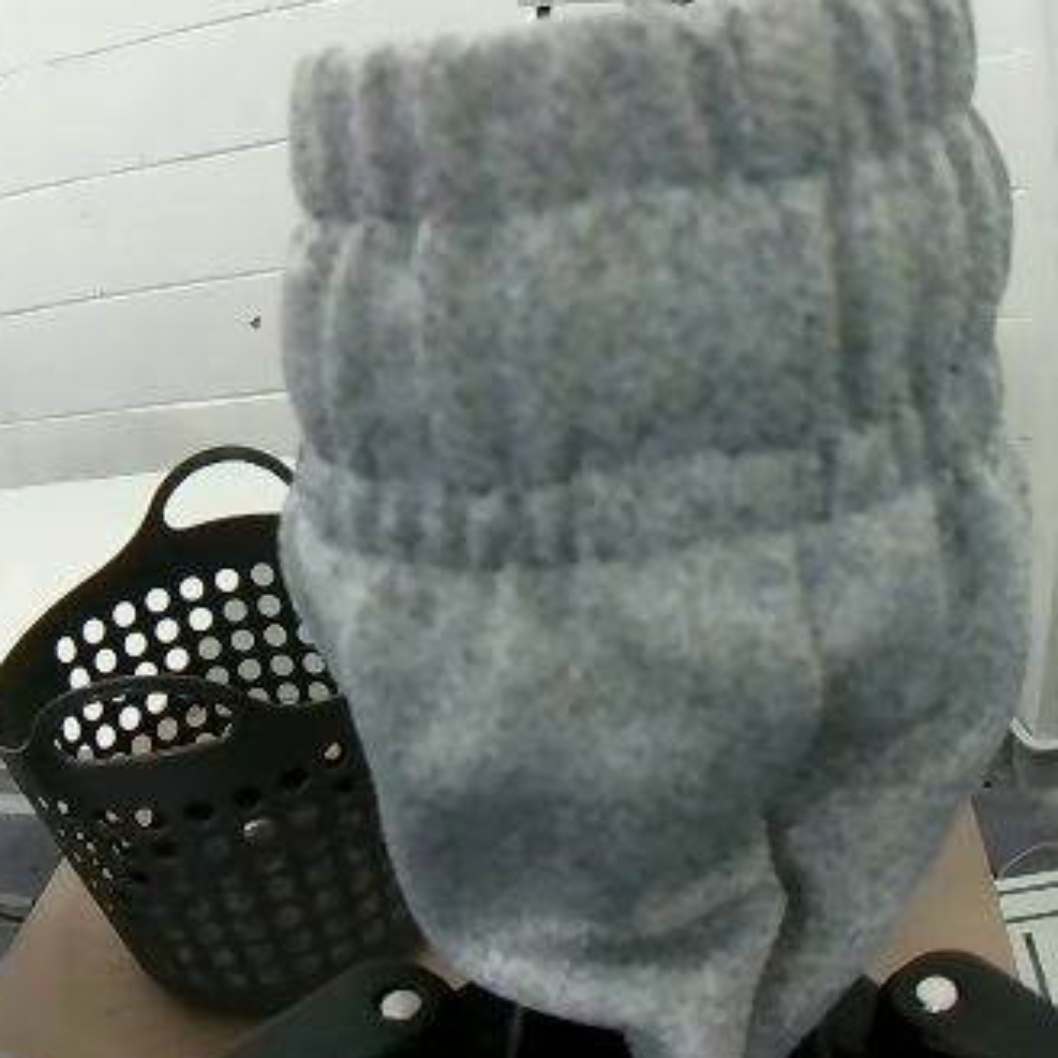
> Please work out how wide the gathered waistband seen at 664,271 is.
3.4 centimetres.
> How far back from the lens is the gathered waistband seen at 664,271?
7.0 centimetres.
